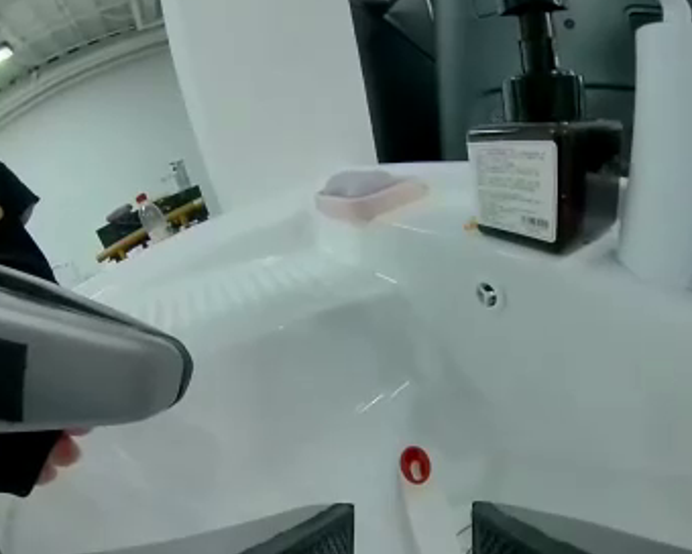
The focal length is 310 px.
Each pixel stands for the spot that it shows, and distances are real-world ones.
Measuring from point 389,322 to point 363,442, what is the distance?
105 millimetres

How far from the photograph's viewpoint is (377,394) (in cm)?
25.3

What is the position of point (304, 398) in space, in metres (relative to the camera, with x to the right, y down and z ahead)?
(-0.036, 0.095, 0.235)

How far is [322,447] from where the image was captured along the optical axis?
22.0 cm

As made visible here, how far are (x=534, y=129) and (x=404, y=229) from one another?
134 millimetres

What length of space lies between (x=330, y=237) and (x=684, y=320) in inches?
13.21

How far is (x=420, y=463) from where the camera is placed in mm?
190

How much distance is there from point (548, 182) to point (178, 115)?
311.0cm

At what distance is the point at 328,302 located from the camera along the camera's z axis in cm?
26.7

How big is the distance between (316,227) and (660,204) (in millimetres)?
349

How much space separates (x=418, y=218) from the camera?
0.849ft

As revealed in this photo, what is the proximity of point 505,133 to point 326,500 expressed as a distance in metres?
0.259

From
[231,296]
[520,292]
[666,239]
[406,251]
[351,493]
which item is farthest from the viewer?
[231,296]

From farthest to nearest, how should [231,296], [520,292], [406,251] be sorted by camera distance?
[231,296] → [406,251] → [520,292]

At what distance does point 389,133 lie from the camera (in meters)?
0.816

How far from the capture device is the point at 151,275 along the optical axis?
1.157 feet

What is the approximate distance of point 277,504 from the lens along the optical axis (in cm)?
18.7

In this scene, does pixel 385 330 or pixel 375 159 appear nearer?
pixel 385 330

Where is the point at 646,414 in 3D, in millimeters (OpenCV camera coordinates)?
(141, 58, 92)

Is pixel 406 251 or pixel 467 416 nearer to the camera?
pixel 467 416

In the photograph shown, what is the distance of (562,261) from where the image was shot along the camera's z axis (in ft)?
0.452

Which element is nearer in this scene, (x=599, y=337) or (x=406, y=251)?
(x=599, y=337)

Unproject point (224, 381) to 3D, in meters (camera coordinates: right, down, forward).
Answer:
(-0.093, 0.074, 0.220)
